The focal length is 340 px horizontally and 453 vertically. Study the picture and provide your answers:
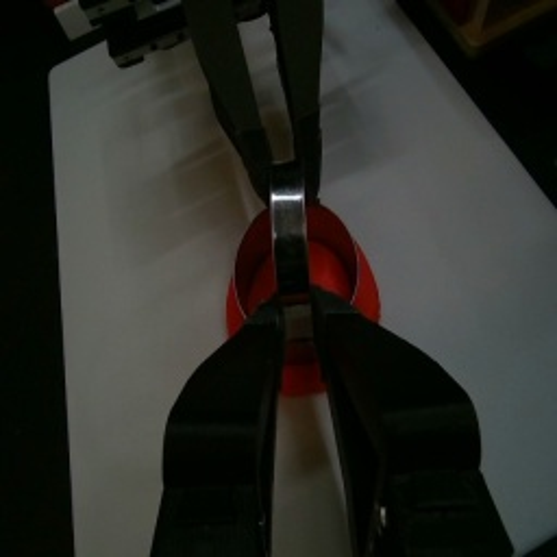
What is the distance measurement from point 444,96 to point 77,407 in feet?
0.804

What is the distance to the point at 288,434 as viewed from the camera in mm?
152

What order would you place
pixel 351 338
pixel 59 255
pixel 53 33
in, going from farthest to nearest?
pixel 53 33
pixel 59 255
pixel 351 338

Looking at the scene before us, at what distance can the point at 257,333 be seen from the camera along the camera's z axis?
0.113 meters

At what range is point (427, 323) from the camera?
15.9cm

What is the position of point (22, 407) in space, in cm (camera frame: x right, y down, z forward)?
(-13.2, 5.0, 17.5)

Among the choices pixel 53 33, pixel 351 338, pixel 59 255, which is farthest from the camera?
pixel 53 33

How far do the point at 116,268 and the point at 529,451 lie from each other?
0.212 m

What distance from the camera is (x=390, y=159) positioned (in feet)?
0.640

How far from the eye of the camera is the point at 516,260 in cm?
16.4

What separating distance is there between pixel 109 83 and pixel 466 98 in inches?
9.85

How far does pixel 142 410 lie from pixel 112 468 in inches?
0.91

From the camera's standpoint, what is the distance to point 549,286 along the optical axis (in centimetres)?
15.7

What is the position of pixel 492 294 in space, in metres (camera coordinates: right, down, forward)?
(0.103, 0.005, 0.159)

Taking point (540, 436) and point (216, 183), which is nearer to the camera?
point (540, 436)

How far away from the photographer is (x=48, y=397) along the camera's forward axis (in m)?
0.175

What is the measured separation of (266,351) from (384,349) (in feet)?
0.112

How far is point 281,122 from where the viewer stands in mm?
218

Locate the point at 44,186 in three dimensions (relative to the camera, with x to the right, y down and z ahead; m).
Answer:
(-0.158, -0.048, 0.231)

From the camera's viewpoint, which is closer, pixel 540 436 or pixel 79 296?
pixel 540 436

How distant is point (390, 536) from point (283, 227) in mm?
67

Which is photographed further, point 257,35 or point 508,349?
point 257,35

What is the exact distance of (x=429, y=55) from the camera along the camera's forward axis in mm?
219
